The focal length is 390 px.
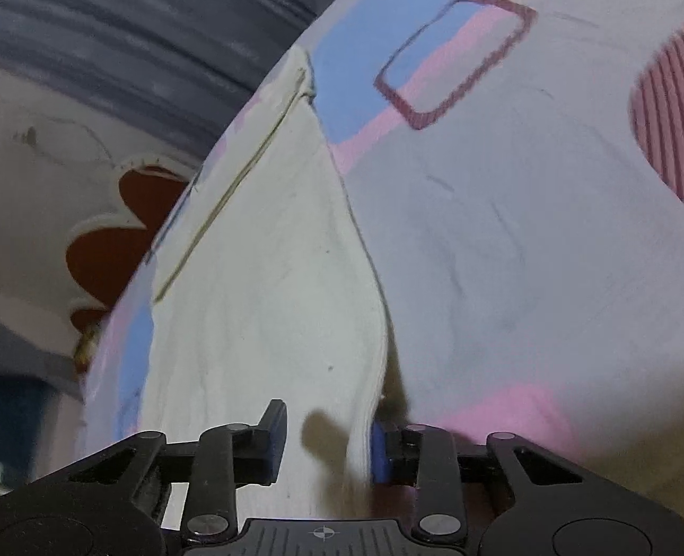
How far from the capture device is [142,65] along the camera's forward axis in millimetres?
1143

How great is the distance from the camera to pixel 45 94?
3.861ft

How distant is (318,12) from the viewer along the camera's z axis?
1.147m

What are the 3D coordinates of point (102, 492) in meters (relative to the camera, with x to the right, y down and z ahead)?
(-0.044, 0.038, 0.055)

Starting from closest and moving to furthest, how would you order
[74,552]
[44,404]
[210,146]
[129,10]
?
[74,552] → [129,10] → [210,146] → [44,404]

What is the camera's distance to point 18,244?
63.11 inches

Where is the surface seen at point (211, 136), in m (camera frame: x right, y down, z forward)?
(-0.496, -0.560, 1.414)

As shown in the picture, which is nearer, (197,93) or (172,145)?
(197,93)

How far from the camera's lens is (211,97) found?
4.258 ft

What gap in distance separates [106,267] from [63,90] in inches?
37.36

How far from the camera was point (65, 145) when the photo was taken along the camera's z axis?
4.449 ft

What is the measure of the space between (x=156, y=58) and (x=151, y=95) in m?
0.144

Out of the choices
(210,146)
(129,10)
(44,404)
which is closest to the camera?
(129,10)

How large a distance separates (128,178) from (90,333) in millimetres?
798

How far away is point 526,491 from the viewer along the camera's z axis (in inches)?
2.37

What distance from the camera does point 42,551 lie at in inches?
1.37

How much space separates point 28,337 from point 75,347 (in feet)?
1.051

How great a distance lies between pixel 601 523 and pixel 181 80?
1533 millimetres

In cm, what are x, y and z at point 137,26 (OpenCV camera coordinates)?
(-69.3, -90.8, 104.3)

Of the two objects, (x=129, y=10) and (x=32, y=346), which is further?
(x=32, y=346)

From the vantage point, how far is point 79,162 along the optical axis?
4.672 feet

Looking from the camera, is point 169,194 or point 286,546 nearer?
point 286,546

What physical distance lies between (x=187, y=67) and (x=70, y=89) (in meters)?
0.483
